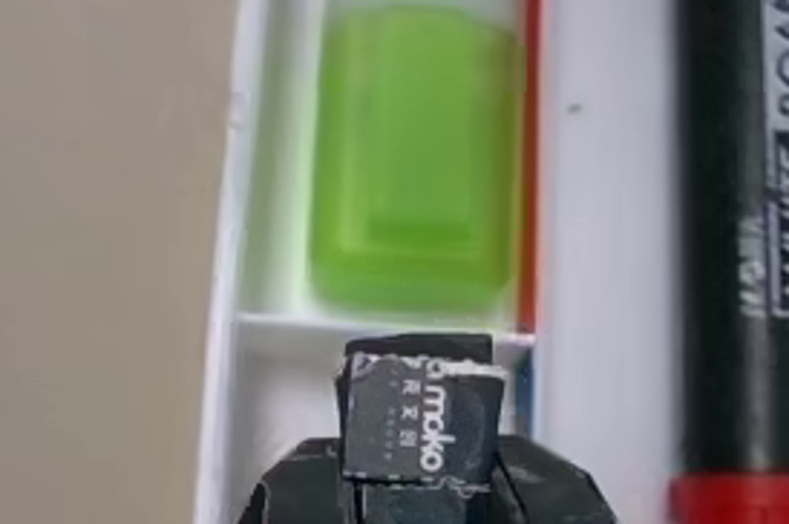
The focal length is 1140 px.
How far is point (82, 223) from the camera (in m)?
0.149
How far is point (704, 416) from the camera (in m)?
0.138
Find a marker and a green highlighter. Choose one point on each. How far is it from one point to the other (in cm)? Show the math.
Marker: pixel (755, 283), depth ≈ 13.8 cm
Green highlighter: pixel (416, 185), depth ≈ 14.3 cm
Difference in the image plane ≈ 4.3 cm
Depth difference = 14.3 − 13.8 = 0.5 cm
Total distance = √(difference in the image plane² + depth difference²) = √(4.3² + 0.5²) = 4.3 cm
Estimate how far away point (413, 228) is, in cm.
14.2
